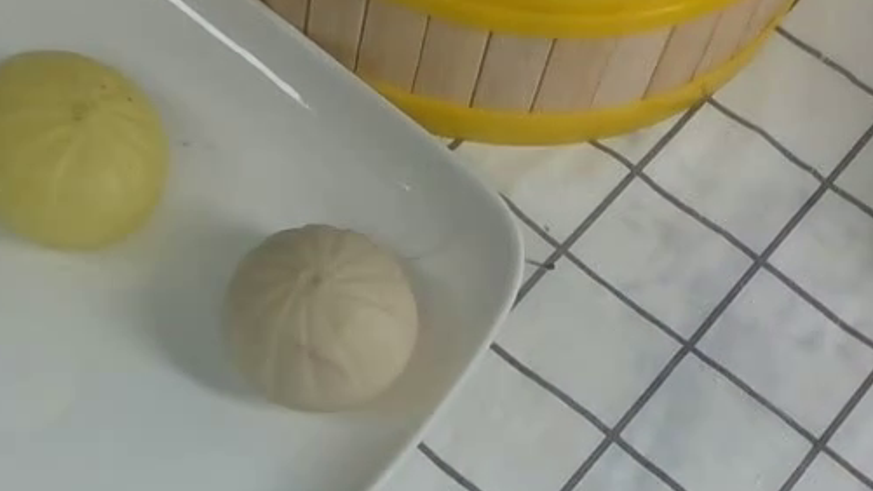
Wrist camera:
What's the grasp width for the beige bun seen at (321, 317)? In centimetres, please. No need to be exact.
Roughly 5 centimetres
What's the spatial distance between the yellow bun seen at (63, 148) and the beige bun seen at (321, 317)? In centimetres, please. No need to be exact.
Roughly 8 centimetres
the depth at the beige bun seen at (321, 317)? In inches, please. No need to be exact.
Roughly 16 inches
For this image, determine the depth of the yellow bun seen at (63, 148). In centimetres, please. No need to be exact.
Roughly 42 centimetres
